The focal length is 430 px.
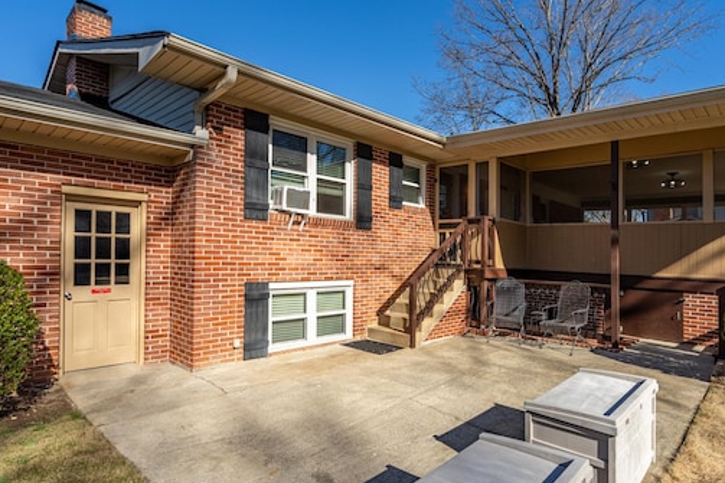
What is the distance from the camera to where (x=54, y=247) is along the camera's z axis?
538cm

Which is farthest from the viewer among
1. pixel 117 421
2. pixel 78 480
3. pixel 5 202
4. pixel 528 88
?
pixel 528 88

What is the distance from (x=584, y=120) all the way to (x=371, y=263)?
4273 mm

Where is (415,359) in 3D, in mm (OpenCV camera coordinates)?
(791, 1713, 6156)

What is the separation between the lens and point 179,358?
236 inches

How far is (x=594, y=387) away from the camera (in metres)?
3.07

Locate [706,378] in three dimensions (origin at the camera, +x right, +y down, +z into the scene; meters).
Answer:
(4.35, 1.73, 5.07)

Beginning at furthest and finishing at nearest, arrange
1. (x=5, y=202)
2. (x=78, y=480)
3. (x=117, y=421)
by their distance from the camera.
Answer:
(x=5, y=202), (x=117, y=421), (x=78, y=480)

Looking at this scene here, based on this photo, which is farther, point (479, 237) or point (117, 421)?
point (479, 237)

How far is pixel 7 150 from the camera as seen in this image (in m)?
5.08

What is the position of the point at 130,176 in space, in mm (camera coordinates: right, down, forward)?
(-3061, -862, 5977)

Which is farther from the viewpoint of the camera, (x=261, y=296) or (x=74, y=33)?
(x=74, y=33)

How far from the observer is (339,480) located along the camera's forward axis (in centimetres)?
295

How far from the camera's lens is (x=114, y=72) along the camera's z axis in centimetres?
786

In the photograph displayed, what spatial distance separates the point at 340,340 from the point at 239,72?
14.3 feet

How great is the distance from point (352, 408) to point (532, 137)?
5540mm

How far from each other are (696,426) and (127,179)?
7.00 meters

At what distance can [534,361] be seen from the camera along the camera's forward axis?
6.02 meters

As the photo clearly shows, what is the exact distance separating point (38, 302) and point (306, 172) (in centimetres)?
376

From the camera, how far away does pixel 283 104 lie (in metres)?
6.24

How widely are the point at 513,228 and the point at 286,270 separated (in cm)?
507

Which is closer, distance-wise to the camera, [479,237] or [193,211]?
[193,211]

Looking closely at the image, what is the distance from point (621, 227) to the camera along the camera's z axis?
811 cm
